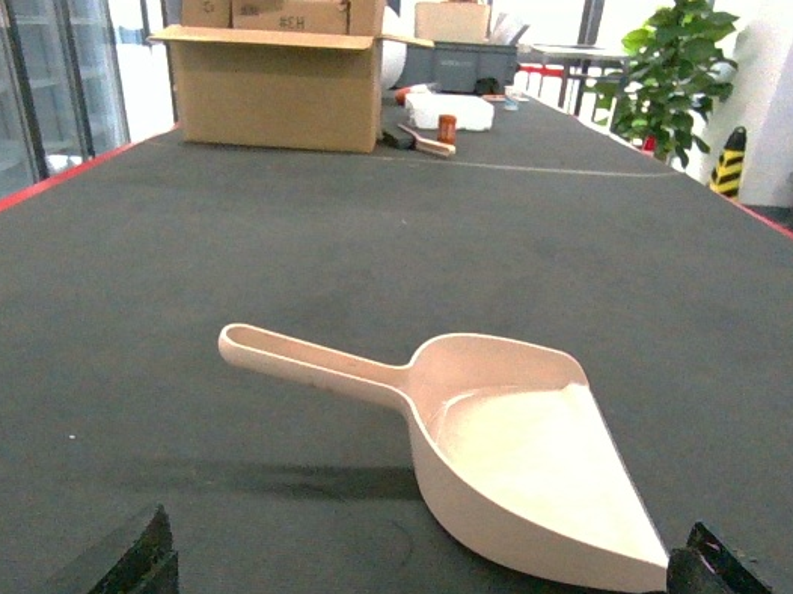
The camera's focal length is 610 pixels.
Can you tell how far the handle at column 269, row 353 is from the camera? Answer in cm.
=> About 37.3 cm
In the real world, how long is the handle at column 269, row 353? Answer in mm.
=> About 126 mm
